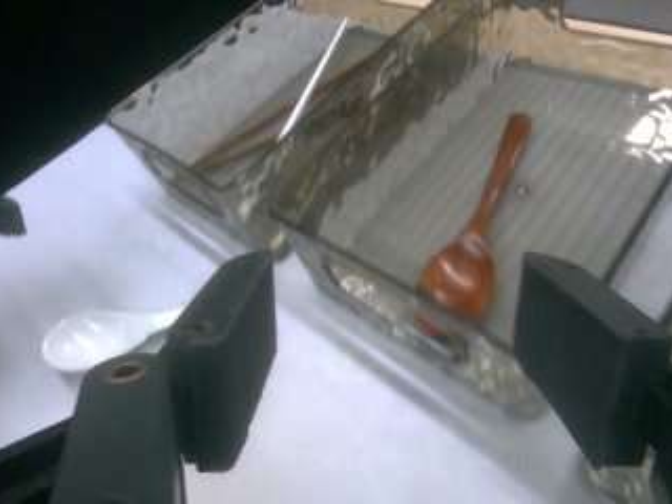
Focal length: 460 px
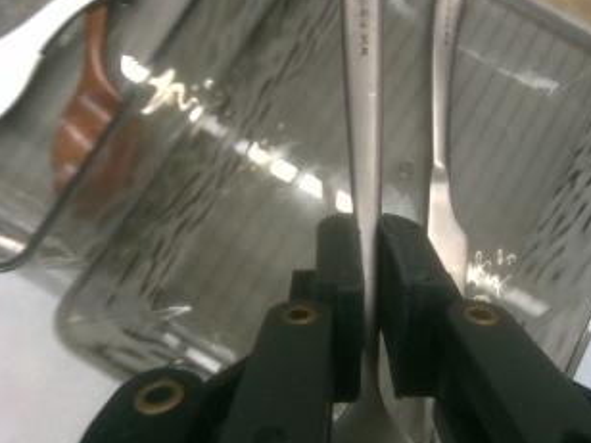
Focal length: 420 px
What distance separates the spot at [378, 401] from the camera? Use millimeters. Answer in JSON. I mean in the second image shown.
{"result_mm": 90}
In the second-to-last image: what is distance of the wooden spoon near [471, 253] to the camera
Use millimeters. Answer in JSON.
{"result_mm": 250}
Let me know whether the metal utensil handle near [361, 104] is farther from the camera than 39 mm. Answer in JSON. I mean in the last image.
{"result": true}
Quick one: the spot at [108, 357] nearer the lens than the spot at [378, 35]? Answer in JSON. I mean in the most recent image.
{"result": false}
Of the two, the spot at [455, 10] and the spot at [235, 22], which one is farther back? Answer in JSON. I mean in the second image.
{"result": "spot at [455, 10]"}
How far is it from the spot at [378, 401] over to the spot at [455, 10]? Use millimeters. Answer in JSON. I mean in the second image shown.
{"result_mm": 222}
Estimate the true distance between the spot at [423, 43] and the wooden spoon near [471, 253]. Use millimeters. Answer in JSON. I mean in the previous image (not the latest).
{"result_mm": 158}
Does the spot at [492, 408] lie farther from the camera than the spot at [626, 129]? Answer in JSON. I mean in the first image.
{"result": false}
